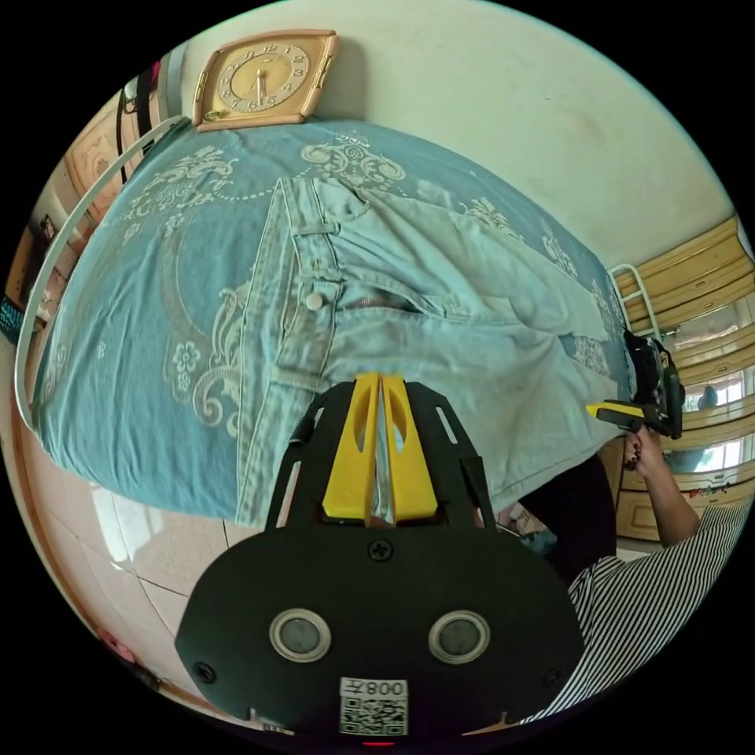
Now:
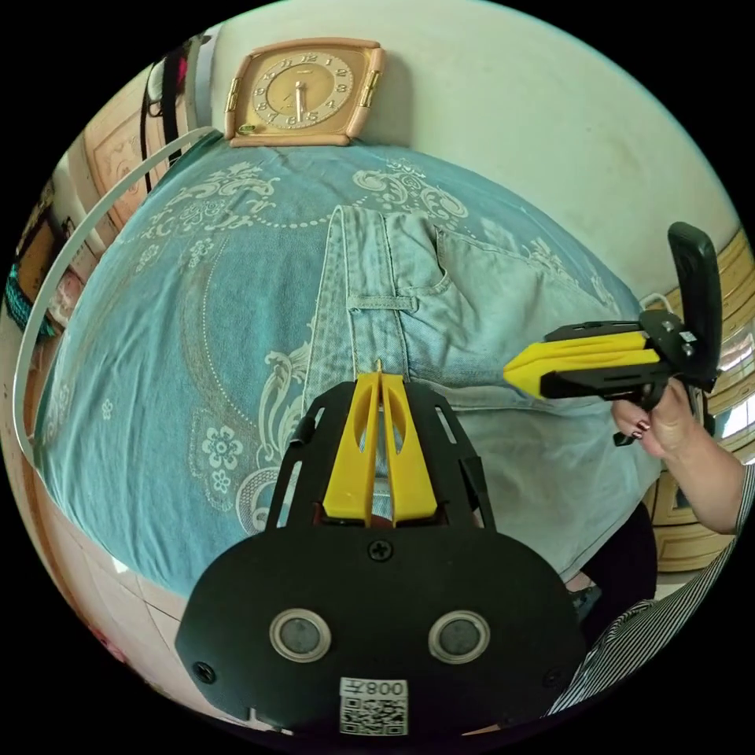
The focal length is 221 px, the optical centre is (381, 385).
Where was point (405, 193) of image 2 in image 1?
[345, 162]
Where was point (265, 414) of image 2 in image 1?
[217, 330]
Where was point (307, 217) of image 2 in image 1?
[257, 189]
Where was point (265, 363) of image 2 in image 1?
[219, 297]
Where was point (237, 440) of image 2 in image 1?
[197, 350]
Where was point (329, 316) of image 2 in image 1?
[266, 261]
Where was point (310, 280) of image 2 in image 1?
[254, 236]
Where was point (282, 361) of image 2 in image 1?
[231, 294]
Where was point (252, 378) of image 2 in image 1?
[210, 307]
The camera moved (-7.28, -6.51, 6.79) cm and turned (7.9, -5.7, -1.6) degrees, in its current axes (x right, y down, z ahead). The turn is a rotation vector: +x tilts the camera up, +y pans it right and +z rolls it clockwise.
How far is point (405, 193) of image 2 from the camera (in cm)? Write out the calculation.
Same point in image 1: (345, 162)
Lens distortion: too large to triangulate
Estimated depth ≈ 32.5 cm
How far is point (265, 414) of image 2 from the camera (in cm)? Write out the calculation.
Same point in image 1: (217, 330)
Lens distortion: too large to triangulate
Estimated depth ≈ 17.9 cm
